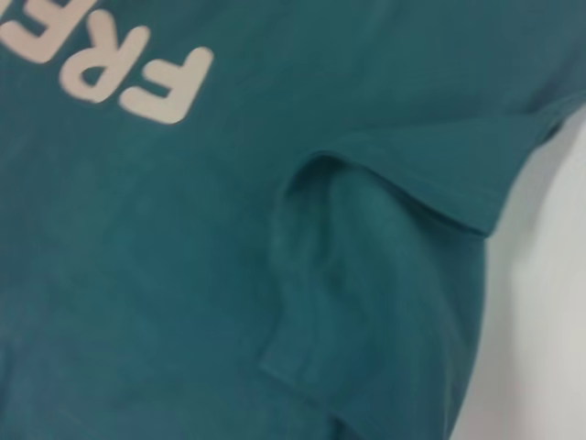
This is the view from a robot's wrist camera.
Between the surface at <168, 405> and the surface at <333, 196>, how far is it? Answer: About 11.8 cm
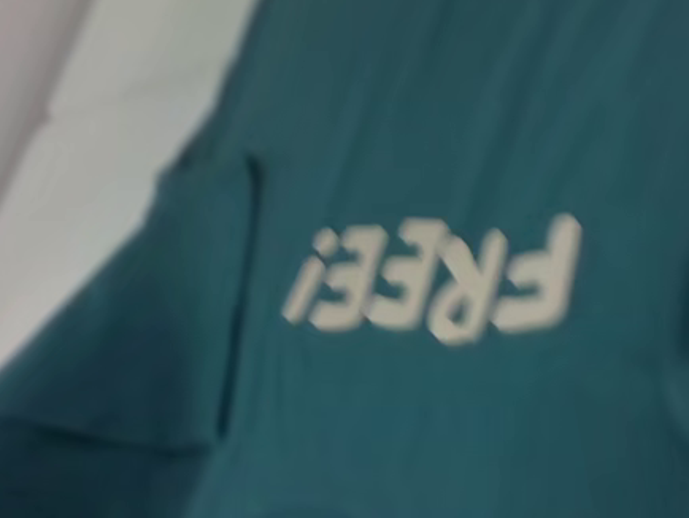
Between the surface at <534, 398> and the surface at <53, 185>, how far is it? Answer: About 58.2 cm
